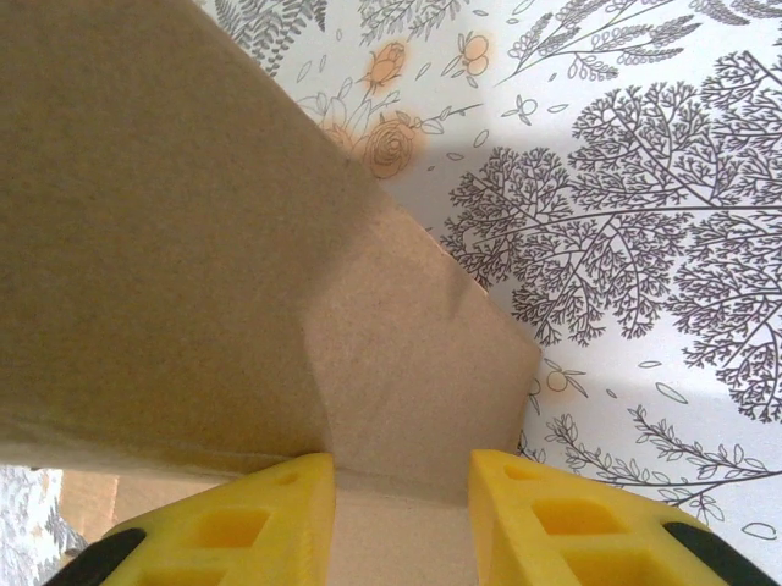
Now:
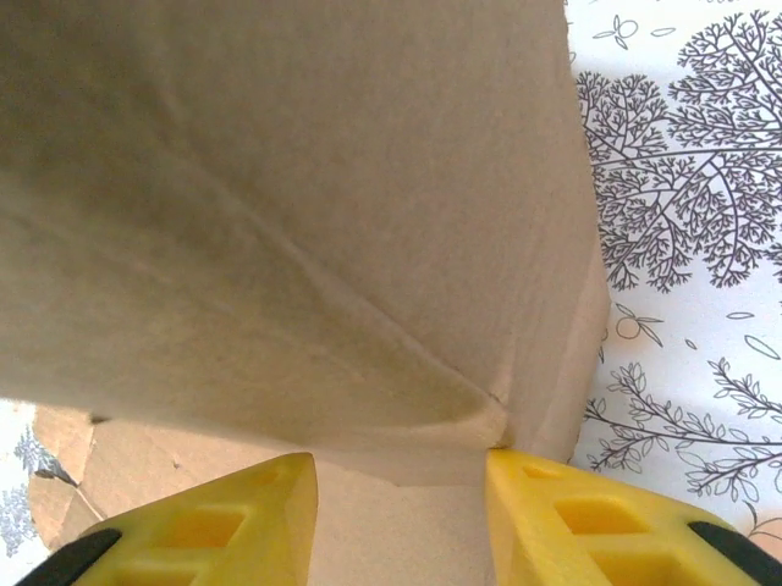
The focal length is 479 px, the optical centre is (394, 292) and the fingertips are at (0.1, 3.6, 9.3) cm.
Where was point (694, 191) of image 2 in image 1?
[599, 250]
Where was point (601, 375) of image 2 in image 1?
[539, 426]
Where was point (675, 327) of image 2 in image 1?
[596, 378]
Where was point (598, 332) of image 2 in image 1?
[528, 382]
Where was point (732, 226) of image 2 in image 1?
[634, 281]
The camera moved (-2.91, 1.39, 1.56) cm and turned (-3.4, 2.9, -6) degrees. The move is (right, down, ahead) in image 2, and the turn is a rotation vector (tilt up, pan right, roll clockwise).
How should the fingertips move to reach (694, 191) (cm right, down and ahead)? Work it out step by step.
In image 1: (599, 250)
Lens distortion: small
With the camera's turn undone = (599, 250) rotated by (3.4, -2.9, 6) degrees = (577, 243)
Parallax in x = 577 − 694 = -117 px
Pixels from centre = 577 − 394 = 183 px
Depth = (focal length × move right − pixels from centre × move ahead) / parallax = (479 × (-2.91) − 183 × 1.56) / (-117) = (-1393.89 − 285.48) / (-117) = -1679.37 / (-117) = 14.4 cm
Right of the camera = (x − centre x) × depth / focal length = (694 − 394) × 14.4 / 479 = 9.0 cm
Down from the camera = (y − centre y) × depth / focal length = (191 − 292) × 14.4 / 479 = -3.0 cm
From the fingertips = (right, down, depth) − fingertips = (9.0, -3.0, 14.4) − (0.1, 3.6, 9.3) = (8.9, -6.6, 5.1) cm
Would closing now pinch that exact spot? no
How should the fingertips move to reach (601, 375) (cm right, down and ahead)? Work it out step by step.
In image 1: (539, 426)
Lens distortion: small
With the camera's turn undone = (539, 426) rotated by (3.4, -2.9, 6) degrees = (498, 407)
Parallax in x = 498 − 601 = -103 px
Pixels from centre = 498 − 394 = 104 px
Depth = (focal length × move right − pixels from centre × move ahead) / parallax = (479 × (-2.91) − 104 × 1.56) / (-103) = (-1393.89 − 162.24) / (-103) = -1556.13 / (-103) = 15.1 cm
Right of the camera = (x − centre x) × depth / focal length = (601 − 394) × 15.1 / 479 = 6.5 cm
Down from the camera = (y − centre y) × depth / focal length = (375 − 292) × 15.1 / 479 = 2.6 cm
From the fingertips = (right, down, depth) − fingertips = (6.5, 2.6, 15.1) − (0.1, 3.6, 9.3) = (6.4, -1.0, 5.8) cm
Would closing now pinch that exact spot? no
